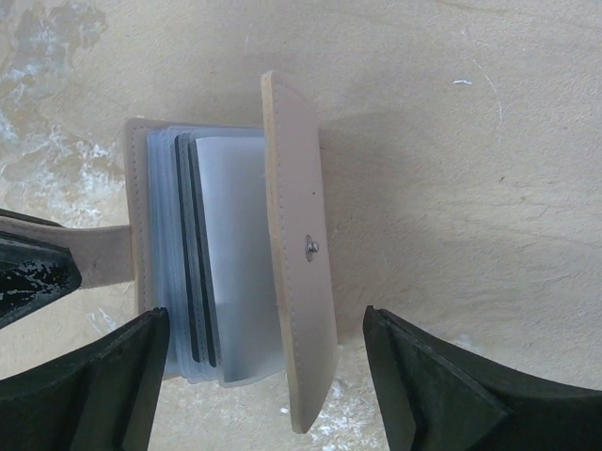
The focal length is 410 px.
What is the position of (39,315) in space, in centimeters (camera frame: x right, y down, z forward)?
(-14.9, 5.1, 22.1)

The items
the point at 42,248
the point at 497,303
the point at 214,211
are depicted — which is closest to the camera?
the point at 42,248

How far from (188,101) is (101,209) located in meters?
0.075

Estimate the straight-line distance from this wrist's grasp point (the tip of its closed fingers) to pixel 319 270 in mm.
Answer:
23

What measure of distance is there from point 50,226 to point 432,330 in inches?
6.04

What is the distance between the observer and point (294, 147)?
13.1 cm

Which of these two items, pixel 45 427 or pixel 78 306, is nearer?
pixel 45 427

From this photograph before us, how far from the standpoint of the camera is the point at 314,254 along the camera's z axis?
13.9cm

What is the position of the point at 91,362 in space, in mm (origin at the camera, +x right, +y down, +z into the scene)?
(-47, 31, 88)

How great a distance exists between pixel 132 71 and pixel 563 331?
0.233m

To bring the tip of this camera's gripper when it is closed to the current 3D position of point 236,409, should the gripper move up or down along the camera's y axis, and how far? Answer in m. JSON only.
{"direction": "down", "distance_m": 0.063}

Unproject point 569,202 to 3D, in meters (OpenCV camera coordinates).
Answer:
(0.107, -0.009, 0.170)

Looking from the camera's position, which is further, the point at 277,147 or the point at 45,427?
the point at 277,147

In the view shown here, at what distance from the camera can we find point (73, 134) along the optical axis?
215 mm

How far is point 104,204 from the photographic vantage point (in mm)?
211

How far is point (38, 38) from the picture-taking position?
21.9 centimetres

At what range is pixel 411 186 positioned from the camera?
0.182m

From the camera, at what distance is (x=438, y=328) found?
180 mm

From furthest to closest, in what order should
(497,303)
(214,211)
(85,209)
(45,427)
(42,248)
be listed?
(85,209), (497,303), (214,211), (42,248), (45,427)

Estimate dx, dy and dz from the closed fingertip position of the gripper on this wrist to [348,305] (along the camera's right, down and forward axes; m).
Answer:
(0.034, 0.008, 0.040)

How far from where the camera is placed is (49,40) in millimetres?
218

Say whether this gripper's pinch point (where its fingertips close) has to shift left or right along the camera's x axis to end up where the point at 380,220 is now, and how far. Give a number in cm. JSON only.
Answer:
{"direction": "right", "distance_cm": 4.7}

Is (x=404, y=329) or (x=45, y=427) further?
(x=404, y=329)

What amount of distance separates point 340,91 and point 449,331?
4.57 inches

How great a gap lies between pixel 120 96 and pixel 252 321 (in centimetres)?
14.3

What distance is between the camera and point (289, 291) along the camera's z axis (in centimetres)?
11.7

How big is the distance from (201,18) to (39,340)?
197 mm
